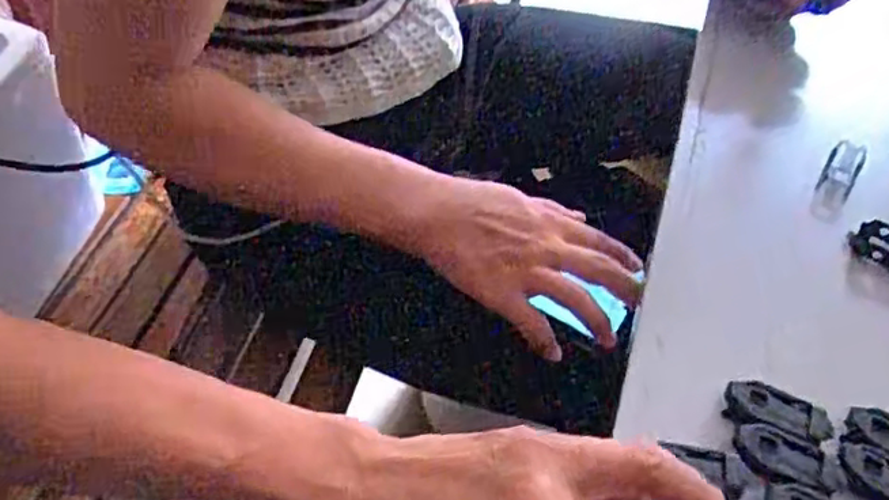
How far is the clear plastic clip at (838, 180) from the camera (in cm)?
49.3
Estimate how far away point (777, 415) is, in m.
0.379
